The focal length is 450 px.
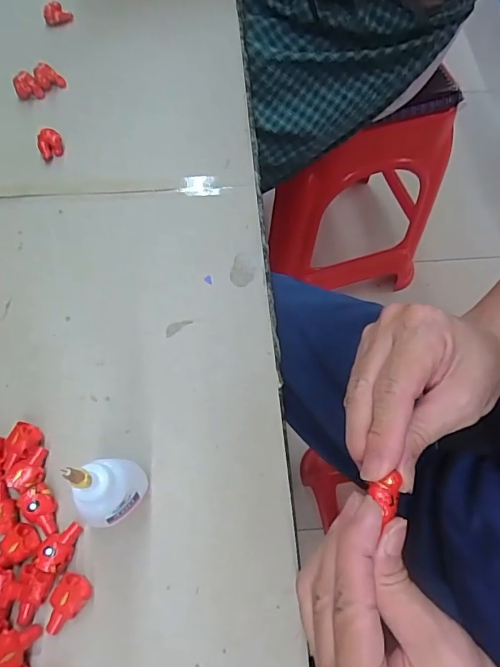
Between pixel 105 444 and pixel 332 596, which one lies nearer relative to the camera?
pixel 332 596

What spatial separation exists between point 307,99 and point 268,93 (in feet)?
0.17

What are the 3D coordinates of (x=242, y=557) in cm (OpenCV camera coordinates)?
(-0.4, 12.0, 24.2)

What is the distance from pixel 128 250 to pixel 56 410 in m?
0.12

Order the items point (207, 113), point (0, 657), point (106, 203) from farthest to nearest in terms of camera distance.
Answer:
point (207, 113) > point (106, 203) > point (0, 657)

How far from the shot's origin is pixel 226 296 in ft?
0.99

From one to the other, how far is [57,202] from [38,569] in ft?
0.79

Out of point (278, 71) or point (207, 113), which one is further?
point (207, 113)

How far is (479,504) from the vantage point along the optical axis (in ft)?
1.03

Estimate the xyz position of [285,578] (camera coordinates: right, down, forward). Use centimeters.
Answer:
(1.8, 12.7, 23.6)

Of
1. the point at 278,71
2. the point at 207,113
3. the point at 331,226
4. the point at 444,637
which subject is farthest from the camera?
the point at 331,226

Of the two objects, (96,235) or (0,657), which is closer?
(0,657)

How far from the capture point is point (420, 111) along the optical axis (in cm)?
68.8

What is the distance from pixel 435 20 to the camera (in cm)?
51.3

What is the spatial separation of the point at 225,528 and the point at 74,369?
0.13 m

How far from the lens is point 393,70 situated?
558 mm

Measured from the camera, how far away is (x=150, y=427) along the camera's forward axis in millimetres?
268

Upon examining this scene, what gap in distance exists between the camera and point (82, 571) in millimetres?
236

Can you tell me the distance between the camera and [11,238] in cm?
31.8

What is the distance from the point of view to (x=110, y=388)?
27.7 cm

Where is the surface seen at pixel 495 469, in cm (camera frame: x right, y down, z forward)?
(16.3, 9.0, 30.2)

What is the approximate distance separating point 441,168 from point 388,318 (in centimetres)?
70.1

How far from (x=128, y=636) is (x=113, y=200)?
0.896 feet
